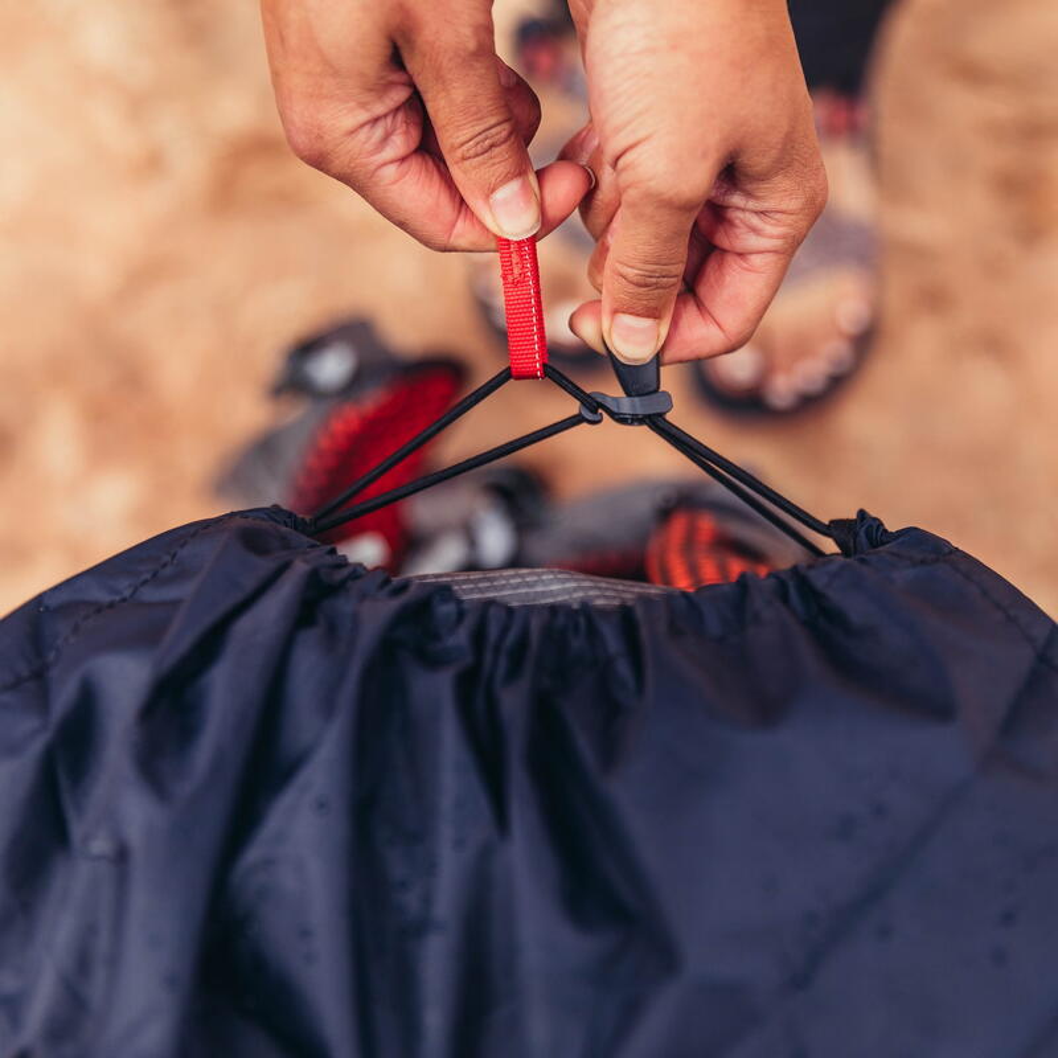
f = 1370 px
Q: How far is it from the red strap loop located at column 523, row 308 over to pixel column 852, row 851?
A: approximately 0.167 m
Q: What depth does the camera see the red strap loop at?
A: approximately 0.376 m
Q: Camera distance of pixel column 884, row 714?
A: approximately 0.310 m
